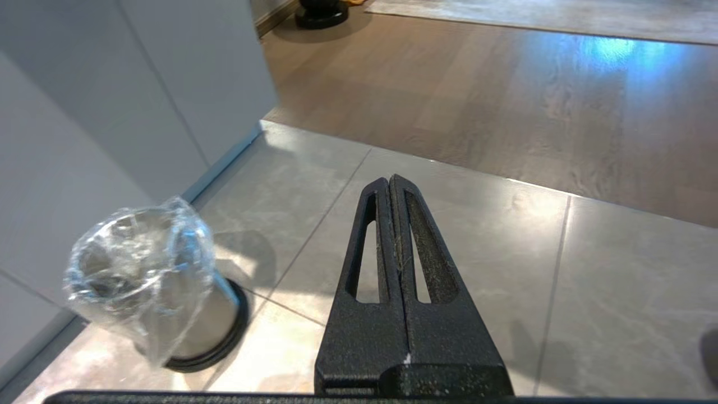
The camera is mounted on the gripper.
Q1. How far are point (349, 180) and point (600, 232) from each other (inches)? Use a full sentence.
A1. The distance separating point (349, 180) and point (600, 232) is roughly 25.9 in.

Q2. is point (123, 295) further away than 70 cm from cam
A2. no

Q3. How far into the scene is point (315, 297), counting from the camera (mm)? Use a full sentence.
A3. In this image, the depth of point (315, 297) is roughly 831 mm.

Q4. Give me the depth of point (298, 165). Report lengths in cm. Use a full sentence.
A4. The camera sees point (298, 165) at a depth of 112.5 cm.

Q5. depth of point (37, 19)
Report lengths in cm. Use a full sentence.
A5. Point (37, 19) is at a depth of 60.4 cm.

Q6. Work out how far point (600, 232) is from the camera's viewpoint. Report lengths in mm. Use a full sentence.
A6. Relative to the camera, point (600, 232) sits at a depth of 857 mm.

